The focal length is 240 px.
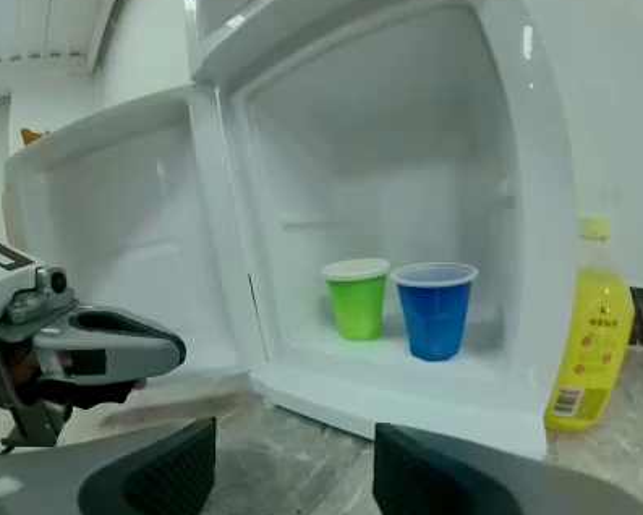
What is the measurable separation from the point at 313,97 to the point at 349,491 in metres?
0.41

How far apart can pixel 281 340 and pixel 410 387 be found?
0.15 meters

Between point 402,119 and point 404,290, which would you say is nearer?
point 404,290

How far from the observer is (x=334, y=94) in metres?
0.28

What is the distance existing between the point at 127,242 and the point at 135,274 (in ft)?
0.14

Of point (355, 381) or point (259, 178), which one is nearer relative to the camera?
point (355, 381)

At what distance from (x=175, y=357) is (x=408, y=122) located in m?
0.37

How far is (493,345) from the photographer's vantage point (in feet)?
0.69

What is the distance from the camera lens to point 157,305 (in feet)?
0.88

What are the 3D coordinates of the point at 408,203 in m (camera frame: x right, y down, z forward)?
(0.117, -0.075, 0.328)

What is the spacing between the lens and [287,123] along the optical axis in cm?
30.4

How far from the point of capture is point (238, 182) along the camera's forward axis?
26.2 cm

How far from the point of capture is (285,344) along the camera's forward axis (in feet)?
0.89

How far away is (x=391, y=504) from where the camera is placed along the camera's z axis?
5.5cm

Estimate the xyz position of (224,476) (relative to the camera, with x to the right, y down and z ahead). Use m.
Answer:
(-0.091, 0.209, 0.165)

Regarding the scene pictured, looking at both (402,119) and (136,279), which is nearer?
(136,279)

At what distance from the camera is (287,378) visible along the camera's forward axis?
0.827 feet
